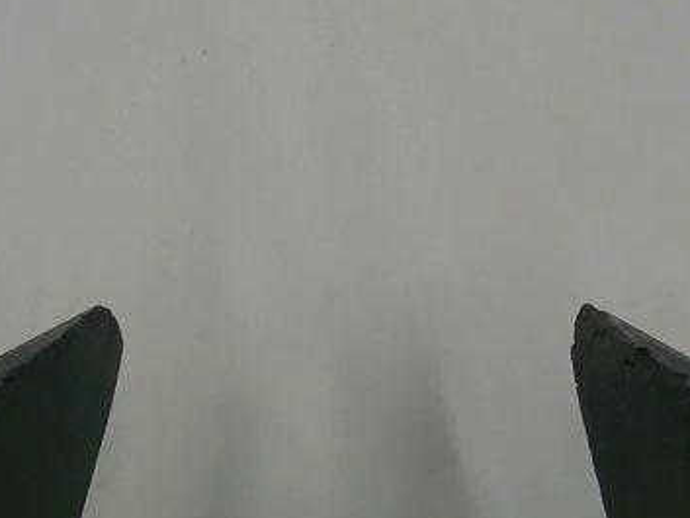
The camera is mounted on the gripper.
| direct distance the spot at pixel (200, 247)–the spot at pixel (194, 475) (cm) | 7.5 |
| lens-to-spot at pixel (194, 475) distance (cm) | 21.6 |
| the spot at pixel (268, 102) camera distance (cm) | 29.0 |
